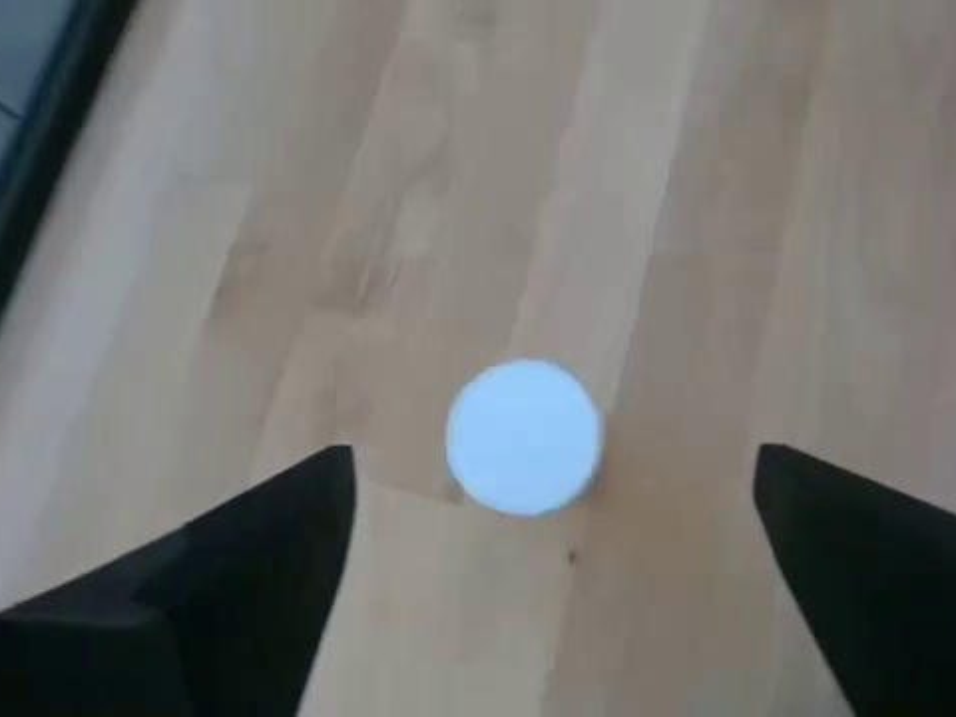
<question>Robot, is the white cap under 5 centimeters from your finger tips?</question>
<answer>no</answer>
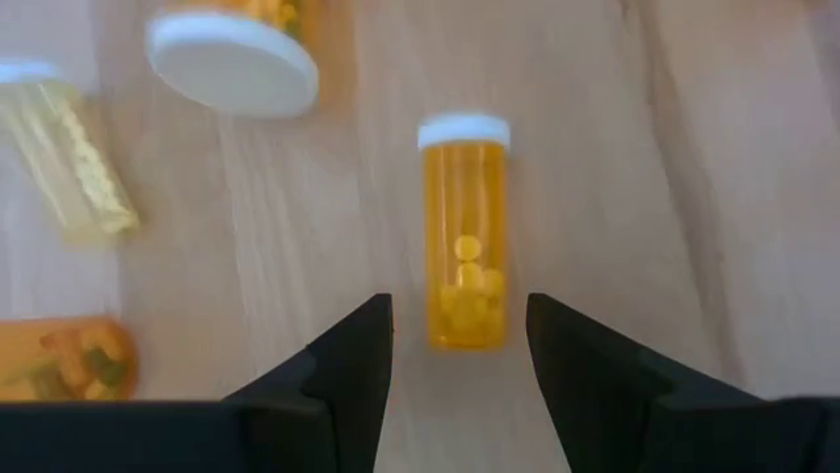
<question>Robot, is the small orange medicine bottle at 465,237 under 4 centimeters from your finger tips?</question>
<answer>yes</answer>
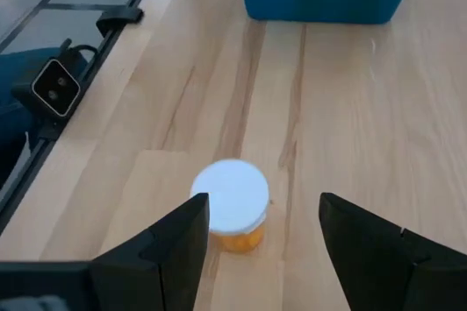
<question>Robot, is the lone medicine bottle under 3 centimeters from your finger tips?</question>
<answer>no</answer>
